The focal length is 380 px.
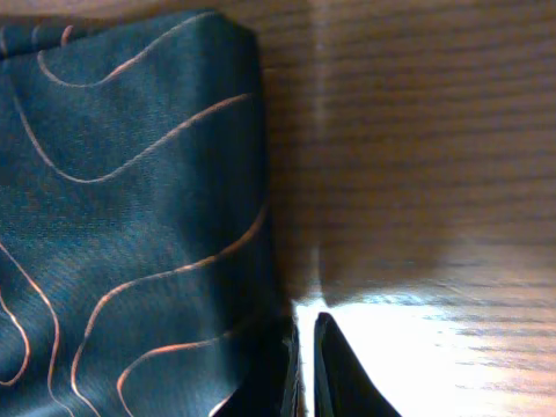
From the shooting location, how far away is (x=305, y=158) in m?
0.094

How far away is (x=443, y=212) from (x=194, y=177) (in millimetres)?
60

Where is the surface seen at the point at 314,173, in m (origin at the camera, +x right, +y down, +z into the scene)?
(0.009, -0.009, 0.095)

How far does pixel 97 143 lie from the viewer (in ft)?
0.313

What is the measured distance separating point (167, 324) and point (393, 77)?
0.279ft

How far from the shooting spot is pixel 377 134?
88mm

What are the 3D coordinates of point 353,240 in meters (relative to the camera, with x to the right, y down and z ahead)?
(0.020, 0.008, 0.097)

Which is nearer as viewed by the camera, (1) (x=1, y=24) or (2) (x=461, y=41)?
(2) (x=461, y=41)

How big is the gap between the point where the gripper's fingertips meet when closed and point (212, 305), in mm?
25

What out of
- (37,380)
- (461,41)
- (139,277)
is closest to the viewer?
(461,41)

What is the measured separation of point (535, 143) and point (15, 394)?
0.571 ft

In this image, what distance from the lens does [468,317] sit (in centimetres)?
9.5

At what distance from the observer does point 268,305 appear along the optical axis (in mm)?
99

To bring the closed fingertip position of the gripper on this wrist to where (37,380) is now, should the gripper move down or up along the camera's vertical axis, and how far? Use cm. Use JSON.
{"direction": "down", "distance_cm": 2.2}

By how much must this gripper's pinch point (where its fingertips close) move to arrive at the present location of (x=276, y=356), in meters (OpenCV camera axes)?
(-0.007, -0.006, -0.022)

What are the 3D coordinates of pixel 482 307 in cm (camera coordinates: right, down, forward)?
(5.3, 2.6, 9.3)

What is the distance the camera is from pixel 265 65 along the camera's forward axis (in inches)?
3.57

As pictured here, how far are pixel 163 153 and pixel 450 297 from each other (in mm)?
80

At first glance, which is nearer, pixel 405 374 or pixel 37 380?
pixel 405 374

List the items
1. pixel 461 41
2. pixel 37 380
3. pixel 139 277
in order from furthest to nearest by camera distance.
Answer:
1. pixel 37 380
2. pixel 139 277
3. pixel 461 41

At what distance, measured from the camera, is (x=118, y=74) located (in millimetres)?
89

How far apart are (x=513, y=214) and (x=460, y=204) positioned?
0.012 metres

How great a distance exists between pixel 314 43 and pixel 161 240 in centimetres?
6.0

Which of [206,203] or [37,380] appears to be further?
[37,380]

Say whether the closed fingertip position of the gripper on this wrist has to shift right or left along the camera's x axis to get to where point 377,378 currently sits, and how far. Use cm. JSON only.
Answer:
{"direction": "right", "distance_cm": 2.2}

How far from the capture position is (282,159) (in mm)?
96

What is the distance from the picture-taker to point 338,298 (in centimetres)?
10.3
